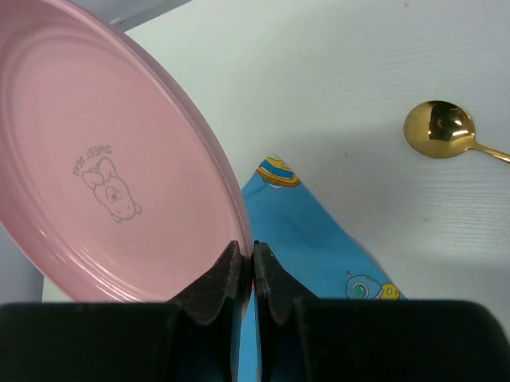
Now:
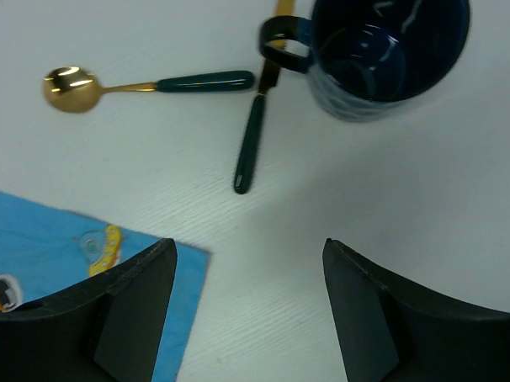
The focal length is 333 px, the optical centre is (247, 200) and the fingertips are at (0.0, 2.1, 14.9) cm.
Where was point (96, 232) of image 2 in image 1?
[372, 281]
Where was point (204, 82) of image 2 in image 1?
out of view
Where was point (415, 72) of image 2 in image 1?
out of view
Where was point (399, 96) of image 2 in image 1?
out of view
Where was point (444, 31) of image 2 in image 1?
out of view
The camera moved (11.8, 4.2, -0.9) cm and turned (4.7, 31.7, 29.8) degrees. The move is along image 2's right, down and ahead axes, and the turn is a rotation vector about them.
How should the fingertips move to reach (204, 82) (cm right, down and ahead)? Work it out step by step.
Match in image 1: out of view, so can't triangulate
Depth by eye ≈ 28.3 cm
Right of the camera = (x - centre x) * depth / focal length = (204 - 247) * 28.3 / 333 = -3.7 cm
Down from the camera = (y - centre y) * depth / focal length = (82 - 200) * 28.3 / 333 = -10.0 cm
From the fingertips = (right, down, depth) - fingertips = (-3.7, -10.0, 28.3) - (0.0, 2.1, 14.9) = (-3.7, -12.1, 13.4) cm
Between the fingers? no
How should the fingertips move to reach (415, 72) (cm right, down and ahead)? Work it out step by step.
Match in image 1: out of view, so can't triangulate
Depth by eye ≈ 23.9 cm
Right of the camera ≈ 12.2 cm
Down from the camera ≈ -9.3 cm
From the fingertips = (right, down, depth) - fingertips = (12.2, -9.3, 23.9) - (0.0, 2.1, 14.9) = (12.2, -11.4, 9.0) cm
Between the fingers? no
